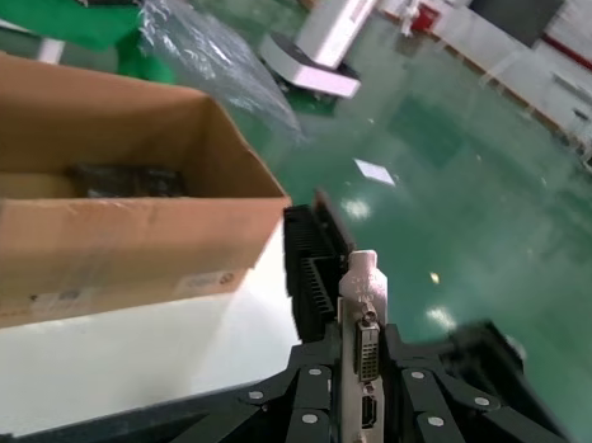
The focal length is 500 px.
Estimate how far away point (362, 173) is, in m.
3.023
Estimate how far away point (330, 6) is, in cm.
330.0
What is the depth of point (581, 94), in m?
6.665
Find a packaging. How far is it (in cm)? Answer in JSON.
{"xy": [40, 253], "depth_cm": 43.3}
